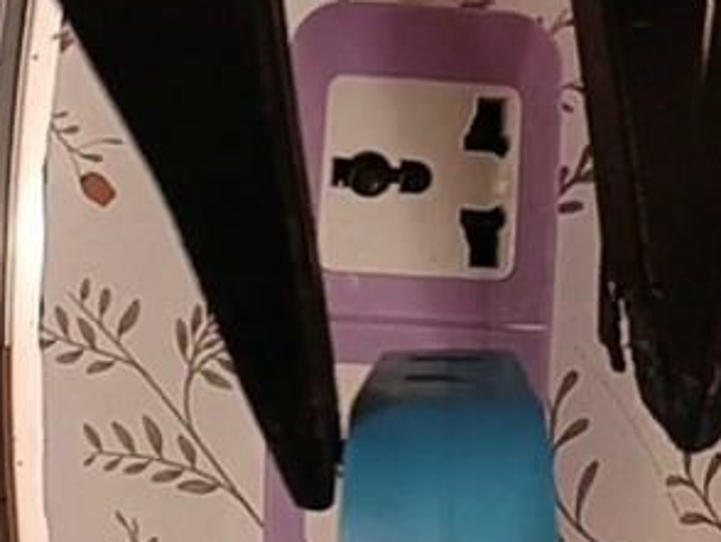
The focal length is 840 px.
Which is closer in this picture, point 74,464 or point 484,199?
point 484,199

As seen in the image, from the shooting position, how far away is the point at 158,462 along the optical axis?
0.173m

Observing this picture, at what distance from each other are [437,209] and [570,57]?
0.056m

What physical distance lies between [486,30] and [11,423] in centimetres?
14.3

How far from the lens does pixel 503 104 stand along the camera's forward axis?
0.143 meters

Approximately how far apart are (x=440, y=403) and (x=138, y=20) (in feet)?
0.141

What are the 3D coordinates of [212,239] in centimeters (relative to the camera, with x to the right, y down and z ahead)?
(-1.0, -0.2, 5.7)

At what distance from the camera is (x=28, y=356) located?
183 millimetres

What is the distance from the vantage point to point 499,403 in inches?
2.90

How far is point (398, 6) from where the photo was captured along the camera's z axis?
0.467 feet

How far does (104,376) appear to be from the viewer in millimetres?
173

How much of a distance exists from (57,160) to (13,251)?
2.8cm

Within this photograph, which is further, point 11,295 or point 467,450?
point 11,295

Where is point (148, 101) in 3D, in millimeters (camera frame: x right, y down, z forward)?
(-13, -10, 51)

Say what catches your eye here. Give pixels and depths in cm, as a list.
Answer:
- strip [427,47]: 14.2 cm

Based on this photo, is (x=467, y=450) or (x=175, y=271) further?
(x=175, y=271)

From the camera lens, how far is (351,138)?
143 mm

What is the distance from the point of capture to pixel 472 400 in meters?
0.074
